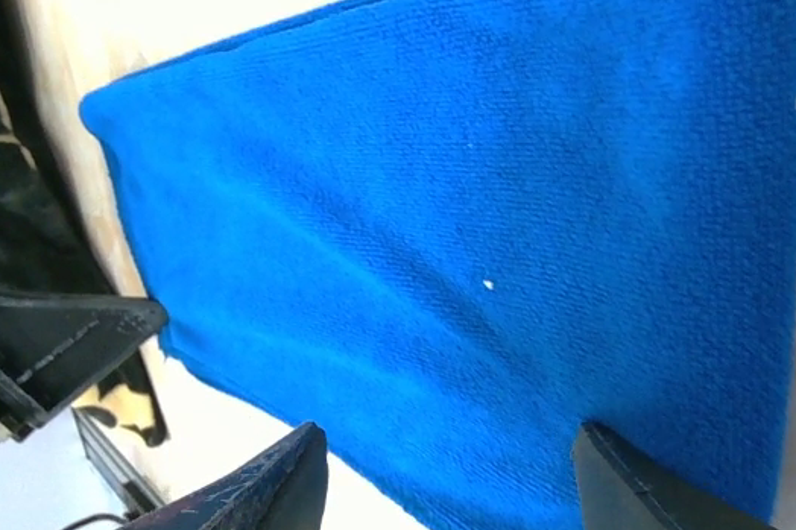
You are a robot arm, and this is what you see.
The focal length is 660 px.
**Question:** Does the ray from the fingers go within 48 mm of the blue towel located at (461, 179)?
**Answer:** yep

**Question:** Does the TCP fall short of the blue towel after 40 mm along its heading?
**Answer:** yep

